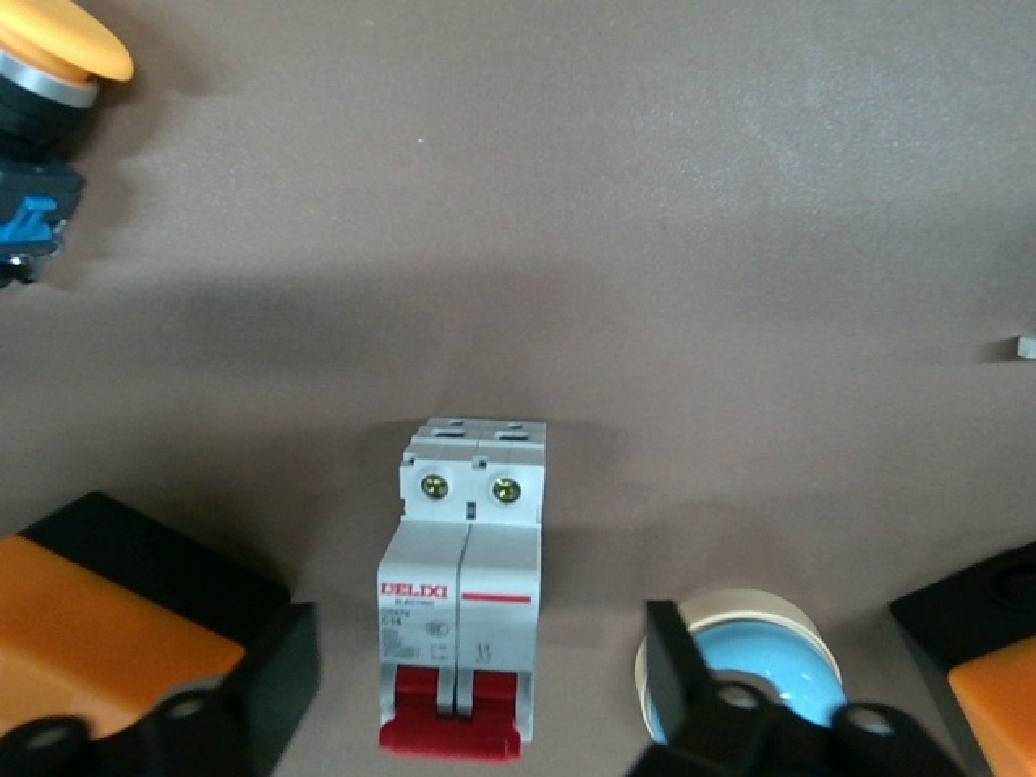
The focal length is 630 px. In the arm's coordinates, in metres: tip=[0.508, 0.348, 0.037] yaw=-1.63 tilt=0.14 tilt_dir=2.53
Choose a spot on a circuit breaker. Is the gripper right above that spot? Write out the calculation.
Circuit breaker: pixel (467, 583)
Where the gripper would land: (480, 619)
Error right in the picture ~ 0.001 m
Error up in the picture ~ 0.025 m
Picture right, in the arm's axes = (cos(yaw), sin(yaw)) = (cos(-1.63), sin(-1.63)) = (-0.059, -0.998)
Picture up, in the arm's axes = (-sin(yaw), cos(yaw)) = (0.998, -0.059)
Move = error right * picture right + error up * picture up = 0.001 * (-0.059, -0.998) + 0.025 * (0.998, -0.059) = (0.025, -0.002) m
Goal = tip + move = (0.508, 0.348) + (0.025, -0.002) = (0.533, 0.346) m
Length of the move = sqrt(0.025**2 + (-0.002)**2) = 0.025 m
Lined up (within 0.02 m)? 0.025 >= 0.02, so no
